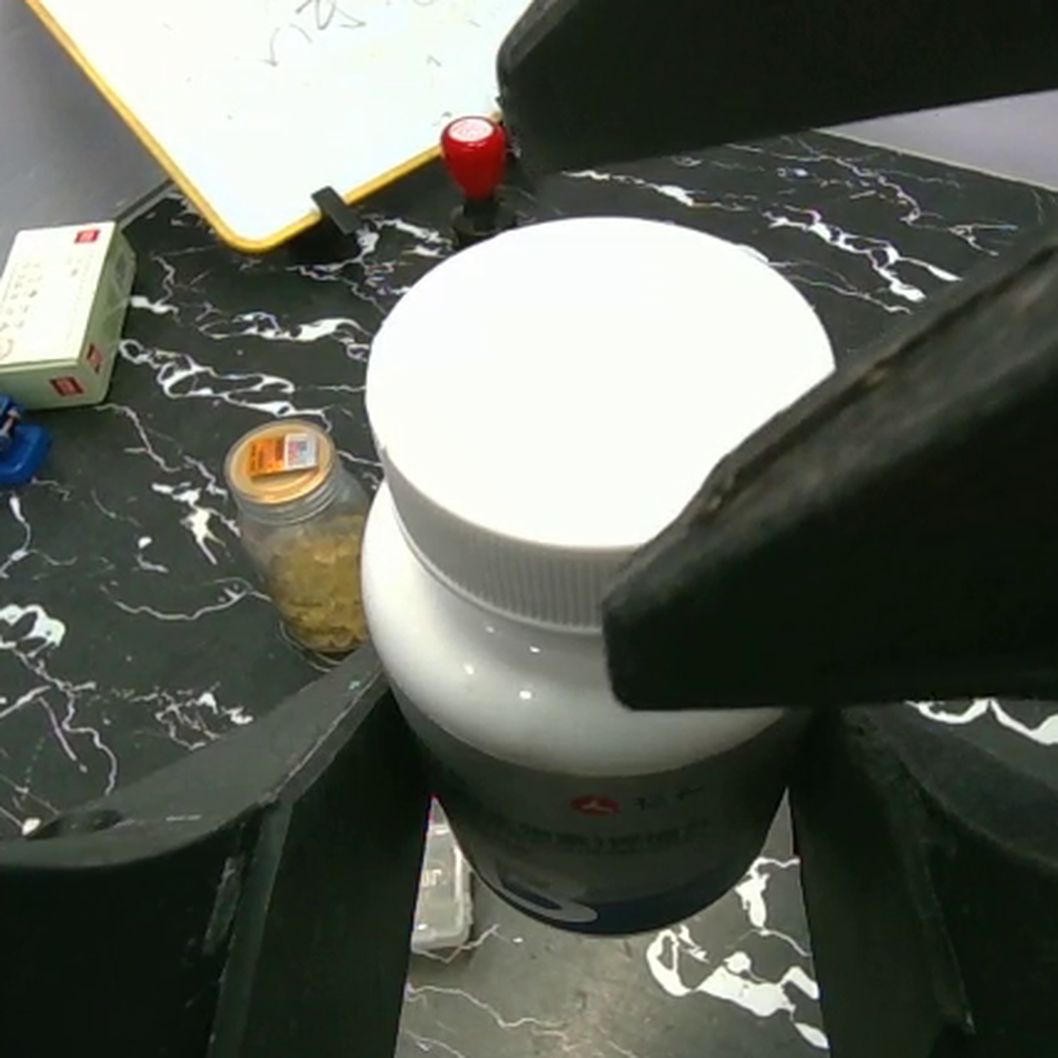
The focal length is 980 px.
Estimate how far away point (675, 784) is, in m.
0.091
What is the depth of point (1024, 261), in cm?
4.9
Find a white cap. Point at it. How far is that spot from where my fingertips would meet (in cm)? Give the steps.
Where the fingertips would meet: pixel (611, 653), depth ≈ 14.9 cm
White cap: pixel (561, 380), depth ≈ 7.8 cm
Ahead = object depth - fingertip depth = 7.8 - 14.9 = -7.1 cm
Right of the fingertips ≈ -0.3 cm
Down from the fingertips ≈ -3.1 cm
Distance = sqrt(ahead^2 + right^2 + down^2) = sqrt((-7.1)^2 + (-0.3)^2 + (-3.1)^2) = 7.8 cm
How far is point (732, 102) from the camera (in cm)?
11.1
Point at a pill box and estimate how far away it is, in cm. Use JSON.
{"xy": [43, 350], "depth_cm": 48.3}
